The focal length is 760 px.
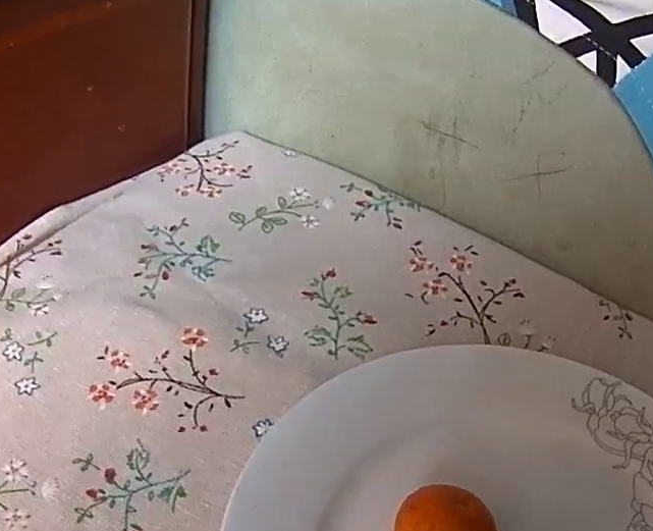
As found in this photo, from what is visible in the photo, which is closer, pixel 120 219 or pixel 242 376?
pixel 242 376

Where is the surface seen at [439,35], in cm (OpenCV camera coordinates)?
(5.3, -11.2, 35.2)

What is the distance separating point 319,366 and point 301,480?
67 mm

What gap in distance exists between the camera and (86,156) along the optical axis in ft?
1.24

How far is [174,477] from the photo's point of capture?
10.30 inches

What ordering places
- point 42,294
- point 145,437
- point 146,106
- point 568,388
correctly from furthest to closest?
1. point 146,106
2. point 42,294
3. point 568,388
4. point 145,437

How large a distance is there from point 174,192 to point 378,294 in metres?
0.12

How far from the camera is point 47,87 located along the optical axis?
1.096 feet

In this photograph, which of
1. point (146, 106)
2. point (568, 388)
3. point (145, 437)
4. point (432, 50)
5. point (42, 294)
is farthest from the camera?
point (146, 106)

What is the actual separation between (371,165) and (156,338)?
161mm

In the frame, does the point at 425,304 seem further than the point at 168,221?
No

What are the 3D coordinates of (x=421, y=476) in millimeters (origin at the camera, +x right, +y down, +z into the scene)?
(34, 75, 264)

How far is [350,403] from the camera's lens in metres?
0.28

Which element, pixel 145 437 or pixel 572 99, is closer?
pixel 145 437

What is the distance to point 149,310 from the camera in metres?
0.32

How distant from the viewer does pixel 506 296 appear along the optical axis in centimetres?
34.7

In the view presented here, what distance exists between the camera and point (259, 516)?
236 mm

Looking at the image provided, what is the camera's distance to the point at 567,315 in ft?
1.11

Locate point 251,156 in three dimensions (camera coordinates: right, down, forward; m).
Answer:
(-0.041, -0.061, 0.419)

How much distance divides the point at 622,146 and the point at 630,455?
13.6 centimetres

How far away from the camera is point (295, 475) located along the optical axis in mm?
252

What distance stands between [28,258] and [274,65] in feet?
0.56

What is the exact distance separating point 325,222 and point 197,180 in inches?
2.95
